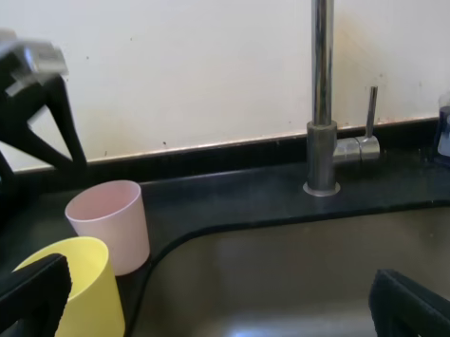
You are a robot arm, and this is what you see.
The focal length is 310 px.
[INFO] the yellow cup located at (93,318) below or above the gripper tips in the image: below
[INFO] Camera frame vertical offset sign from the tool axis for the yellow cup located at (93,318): down
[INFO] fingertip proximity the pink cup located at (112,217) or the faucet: the pink cup
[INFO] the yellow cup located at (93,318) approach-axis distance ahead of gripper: 75 mm
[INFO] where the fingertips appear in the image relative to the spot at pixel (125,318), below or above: above
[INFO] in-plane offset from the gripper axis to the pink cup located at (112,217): left 107 mm, then down 107 mm
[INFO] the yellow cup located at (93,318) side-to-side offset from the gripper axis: left 93 mm
